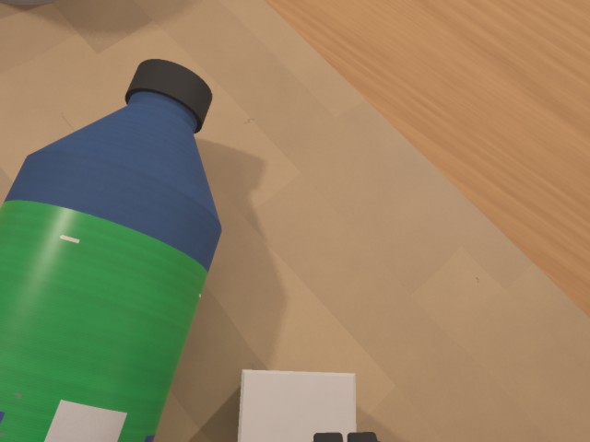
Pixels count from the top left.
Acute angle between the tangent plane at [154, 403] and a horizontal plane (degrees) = 76
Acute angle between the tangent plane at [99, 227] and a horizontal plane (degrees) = 12
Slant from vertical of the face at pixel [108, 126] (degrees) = 54
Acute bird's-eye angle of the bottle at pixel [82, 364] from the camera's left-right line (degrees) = 76
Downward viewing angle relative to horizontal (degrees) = 70
